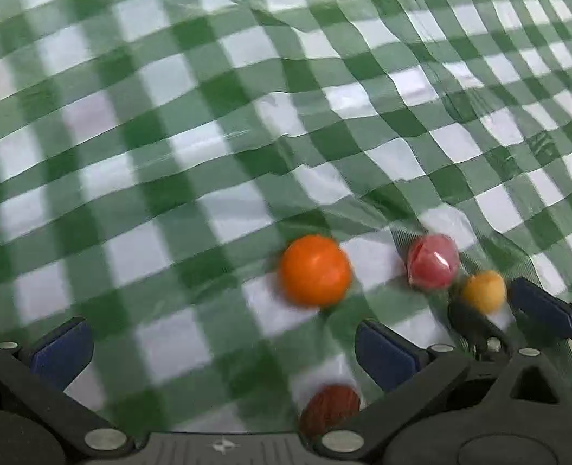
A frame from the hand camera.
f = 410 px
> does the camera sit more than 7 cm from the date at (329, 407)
yes
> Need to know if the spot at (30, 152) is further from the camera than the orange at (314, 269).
yes
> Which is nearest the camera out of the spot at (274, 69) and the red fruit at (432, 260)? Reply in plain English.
Pretty sure it's the red fruit at (432, 260).
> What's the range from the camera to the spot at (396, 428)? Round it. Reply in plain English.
Somewhere near 7 cm.
